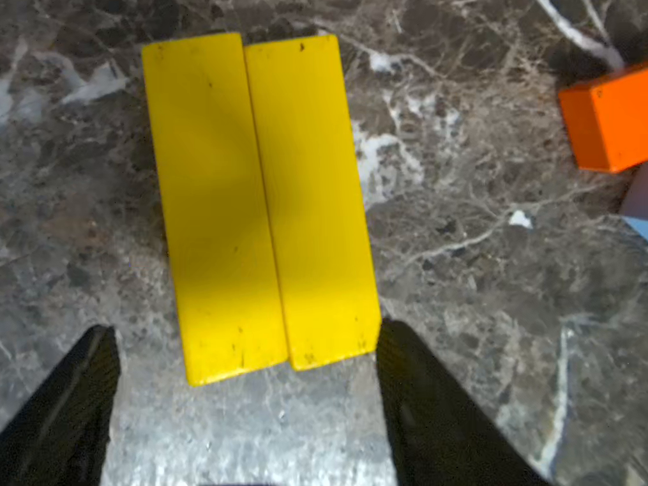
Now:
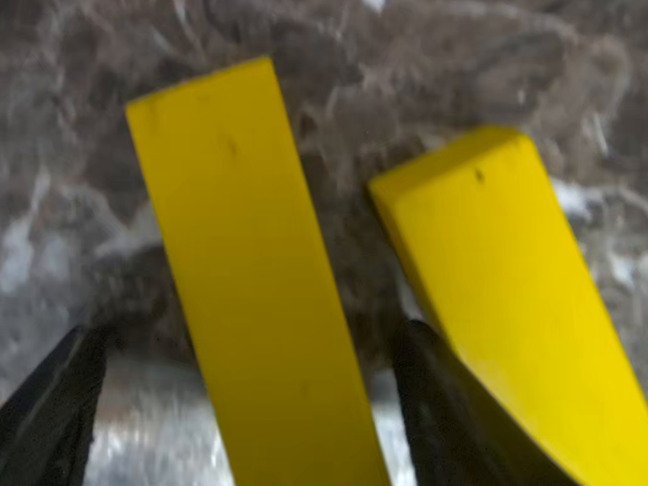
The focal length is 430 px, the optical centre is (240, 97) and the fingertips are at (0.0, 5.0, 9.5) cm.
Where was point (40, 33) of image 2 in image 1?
out of view
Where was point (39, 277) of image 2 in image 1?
[17, 121]
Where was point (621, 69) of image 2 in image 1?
out of view
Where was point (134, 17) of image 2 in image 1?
out of view
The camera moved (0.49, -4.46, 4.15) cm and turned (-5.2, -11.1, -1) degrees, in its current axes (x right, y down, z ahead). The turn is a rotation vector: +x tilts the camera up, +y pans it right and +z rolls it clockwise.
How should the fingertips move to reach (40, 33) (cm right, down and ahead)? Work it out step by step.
Same point in image 1: out of view, so can't triangulate
Depth ≈ 9.7 cm
Right of the camera = (x − centre x) × depth ÷ focal length = (40 − 240) × 9.7 ÷ 430 = -4.5 cm
Down from the camera = (y − centre y) × depth ÷ focal length = (33 − 97) × 9.7 ÷ 430 = -1.4 cm
Offset = (right, down, depth) − fingertips = (-4.5, -1.4, 9.7) − (0.0, 5.0, 9.5) = (-4.5, -6.4, 0.2) cm
Between the fingers? no
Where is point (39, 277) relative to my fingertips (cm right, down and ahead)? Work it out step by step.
Same point in image 1: (17, 121)
Lens distortion: small
Corrected for the turn = (17, 121) rotated by (5.2, 11.1, 1) degrees = (114, 79)
Parallax in y = 79 − 277 = -198 px
Pixels from centre = 79 − 97 = -18 px
Depth = (focal length × move down − pixels from centre × move ahead) ÷ parallax = (430 × (-4.46) − (-18) × 4.15) ÷ (-198) = (-1917.8 − (-74.7)) ÷ (-198) = -1843.1 ÷ (-198) = 9.3 cm
Right of the camera ≈ -4.4 cm
Down from the camera ≈ 3.7 cm
Offset = (right, down, depth) − fingertips = (-4.4, 3.7, 9.3) − (0.0, 5.0, 9.5) = (-4.4, -1.3, -0.2) cm
Between the fingers? maybe
